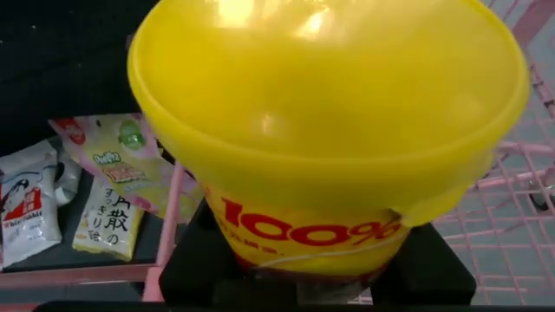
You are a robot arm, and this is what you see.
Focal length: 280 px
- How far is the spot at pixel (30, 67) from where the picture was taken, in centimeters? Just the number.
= 49.3
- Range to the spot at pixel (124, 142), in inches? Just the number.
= 12.7
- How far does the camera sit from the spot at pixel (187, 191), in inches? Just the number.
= 14.9
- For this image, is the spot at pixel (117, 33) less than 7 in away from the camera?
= no
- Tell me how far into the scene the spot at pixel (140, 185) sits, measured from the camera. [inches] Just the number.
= 14.9
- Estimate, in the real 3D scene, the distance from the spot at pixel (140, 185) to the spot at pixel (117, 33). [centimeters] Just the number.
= 23.4
